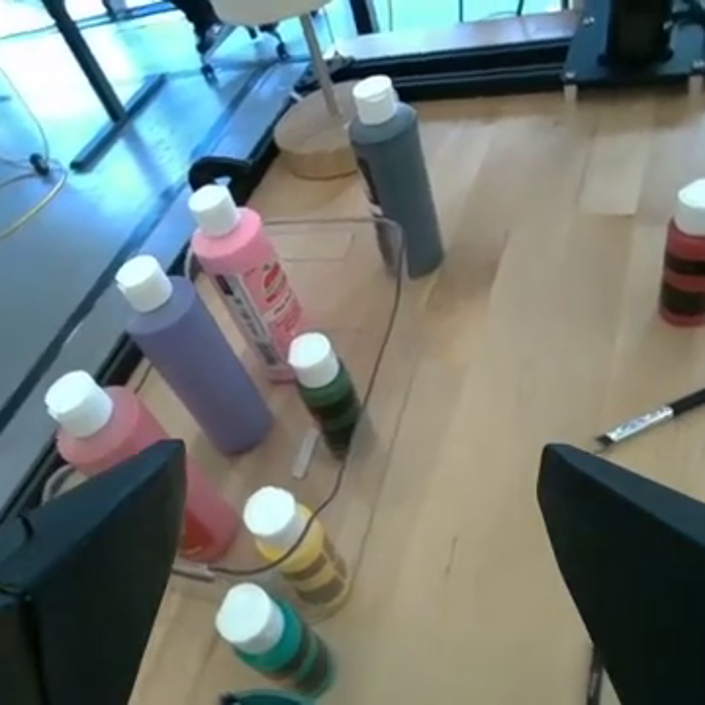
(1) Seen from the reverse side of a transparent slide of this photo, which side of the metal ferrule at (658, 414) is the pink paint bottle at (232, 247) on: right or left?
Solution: Right
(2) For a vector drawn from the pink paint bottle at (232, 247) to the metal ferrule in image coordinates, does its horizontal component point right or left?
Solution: Right
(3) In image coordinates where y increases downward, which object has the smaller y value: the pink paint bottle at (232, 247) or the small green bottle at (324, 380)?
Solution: The pink paint bottle
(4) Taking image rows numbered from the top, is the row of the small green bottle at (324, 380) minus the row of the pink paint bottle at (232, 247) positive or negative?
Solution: Positive
